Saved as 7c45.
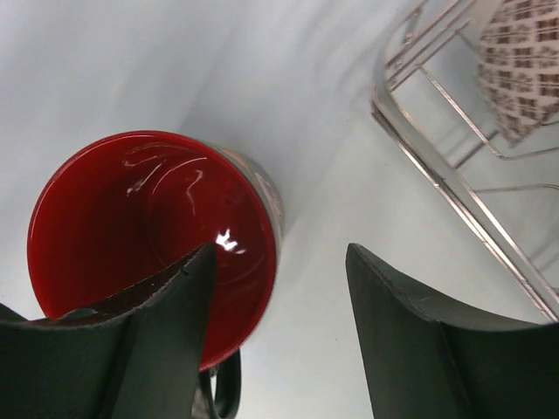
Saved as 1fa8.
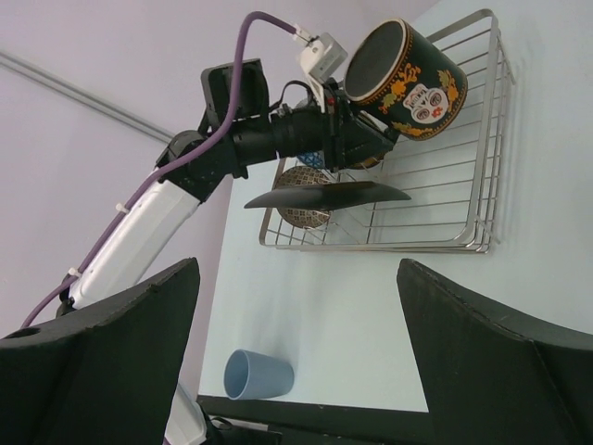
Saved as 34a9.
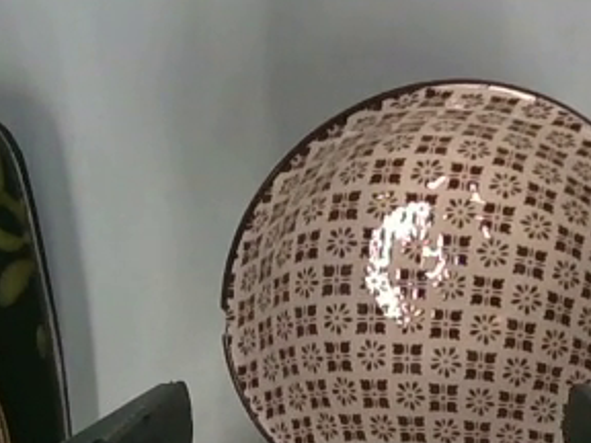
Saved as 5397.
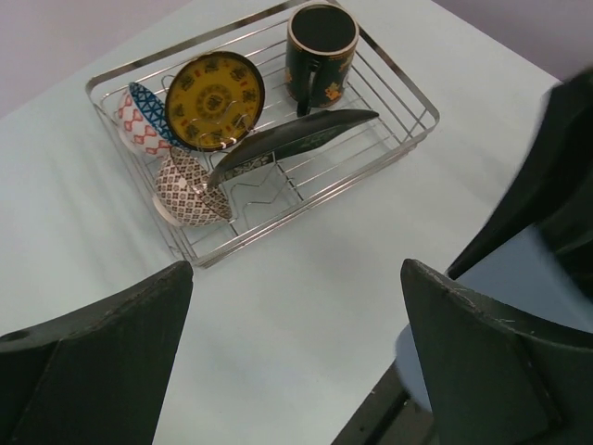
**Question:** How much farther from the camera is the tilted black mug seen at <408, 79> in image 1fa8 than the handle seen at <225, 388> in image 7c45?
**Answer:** 213 mm.

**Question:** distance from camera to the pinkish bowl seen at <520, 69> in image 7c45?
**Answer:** 144 mm.

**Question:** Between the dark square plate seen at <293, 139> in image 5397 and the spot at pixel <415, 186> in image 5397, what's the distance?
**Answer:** 288 mm.

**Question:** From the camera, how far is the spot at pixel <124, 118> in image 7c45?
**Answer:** 246 mm.

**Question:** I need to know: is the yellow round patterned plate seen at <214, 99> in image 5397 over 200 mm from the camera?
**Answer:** Yes.

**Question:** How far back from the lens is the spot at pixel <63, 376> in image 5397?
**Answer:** 69 mm.

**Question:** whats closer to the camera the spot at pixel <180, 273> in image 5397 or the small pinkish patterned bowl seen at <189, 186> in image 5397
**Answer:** The spot at pixel <180, 273> in image 5397.

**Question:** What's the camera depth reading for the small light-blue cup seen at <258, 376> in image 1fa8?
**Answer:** 579 mm.

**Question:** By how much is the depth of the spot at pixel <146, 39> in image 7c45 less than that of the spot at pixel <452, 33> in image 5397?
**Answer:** 477 mm.

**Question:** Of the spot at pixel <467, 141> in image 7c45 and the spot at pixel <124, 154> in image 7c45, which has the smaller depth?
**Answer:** The spot at pixel <124, 154> in image 7c45.

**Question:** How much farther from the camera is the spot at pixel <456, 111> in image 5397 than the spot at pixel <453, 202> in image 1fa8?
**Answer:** 141 mm.

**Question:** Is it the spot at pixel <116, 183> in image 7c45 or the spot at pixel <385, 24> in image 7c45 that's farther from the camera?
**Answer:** The spot at pixel <385, 24> in image 7c45.

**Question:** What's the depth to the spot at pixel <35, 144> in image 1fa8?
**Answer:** 849 mm.

